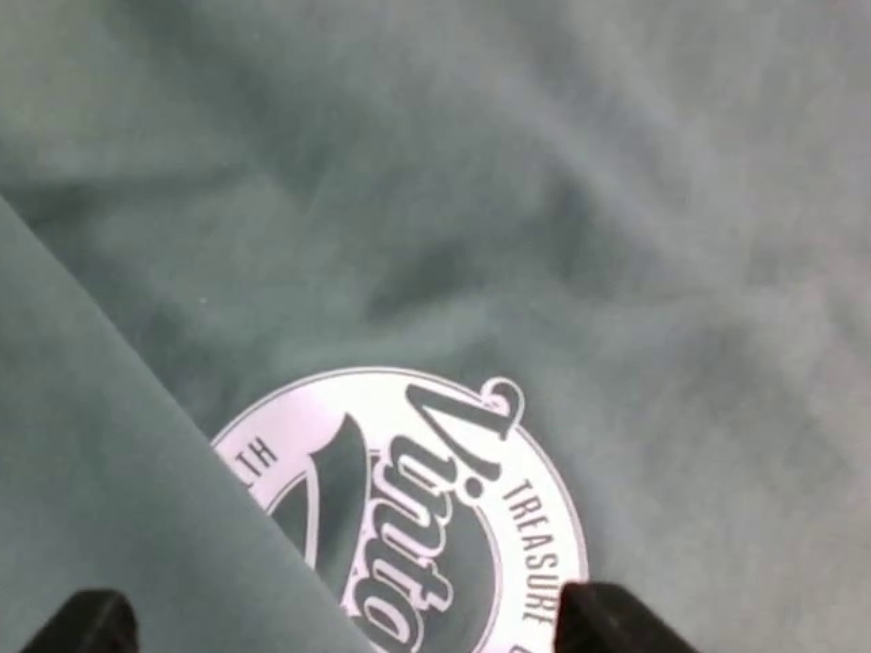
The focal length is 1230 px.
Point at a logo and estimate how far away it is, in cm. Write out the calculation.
Location: (389, 461)
Opposite edges: (341, 600), (537, 446)
Size in the image = √((537 − 341)² + (600 − 446)²) = 249 px
Physical size ≈ 5.0 cm
Distance from the camera = focal length × physical size / size in the image = 1230 × 5.0 / 249 = 24.7 cm
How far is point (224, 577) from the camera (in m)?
0.24
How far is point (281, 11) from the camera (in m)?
0.25
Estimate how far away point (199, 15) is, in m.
0.25
